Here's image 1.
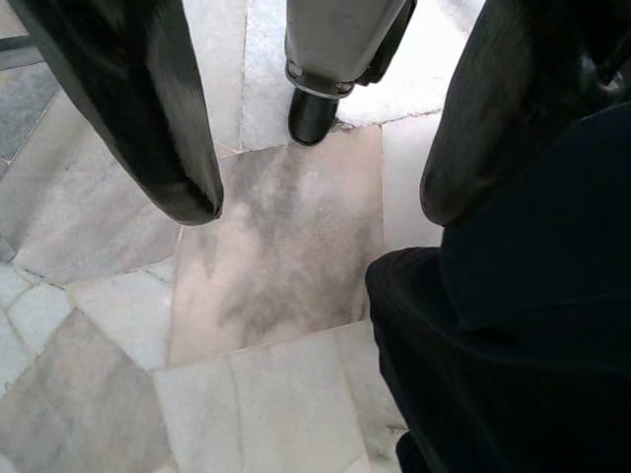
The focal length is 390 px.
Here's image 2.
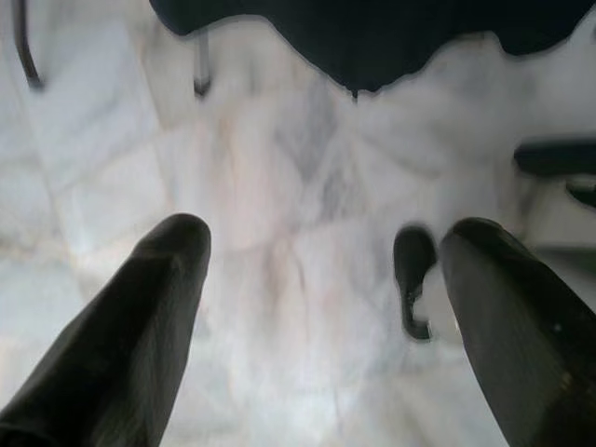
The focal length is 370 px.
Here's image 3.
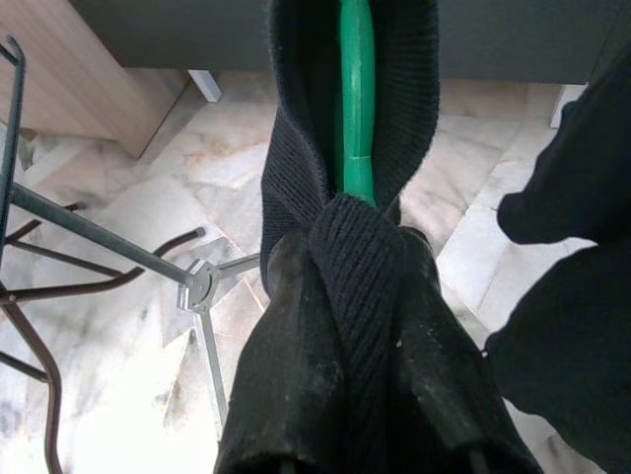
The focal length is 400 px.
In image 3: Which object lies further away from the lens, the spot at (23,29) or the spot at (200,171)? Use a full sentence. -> Checking the spot at (23,29) against the spot at (200,171), the farther from the camera turns out to be the spot at (200,171).
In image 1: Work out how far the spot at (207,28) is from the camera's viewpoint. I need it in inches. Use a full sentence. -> The distance between the lens and the spot at (207,28) is 24.3 inches.
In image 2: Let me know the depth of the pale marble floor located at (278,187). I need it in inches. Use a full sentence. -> The pale marble floor located at (278,187) is at a depth of 26.5 inches.
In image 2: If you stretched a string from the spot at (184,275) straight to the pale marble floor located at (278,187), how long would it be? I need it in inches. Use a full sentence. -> The vector from the spot at (184,275) to the pale marble floor located at (278,187) has a length of 23.6 inches.
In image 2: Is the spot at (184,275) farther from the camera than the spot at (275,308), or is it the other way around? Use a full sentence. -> Of the pair the spot at (184,275) and the spot at (275,308), the one farther out is the spot at (275,308).
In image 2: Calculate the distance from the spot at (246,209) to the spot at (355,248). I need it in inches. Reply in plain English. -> Straight-line distance, the spot at (246,209) to the spot at (355,248): 8.2 inches.
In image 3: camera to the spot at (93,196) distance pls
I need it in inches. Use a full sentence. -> The range from the camera to the spot at (93,196) is 47.5 inches.
